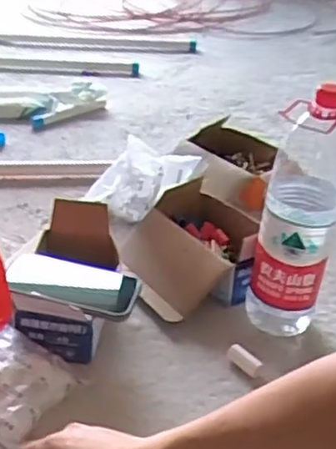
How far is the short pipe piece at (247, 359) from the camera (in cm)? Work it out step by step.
Endpoints: (228, 348), (259, 372)
True size: about 4.7 cm
Size in pixels = sqrt((259 - 228)^2 + (372 - 348)^2) = 39 px
Focal length: about 650 px
Distance from the camera = focal length * true size / size in pixels = 650 * 4.7 / 39 = 78.3 cm
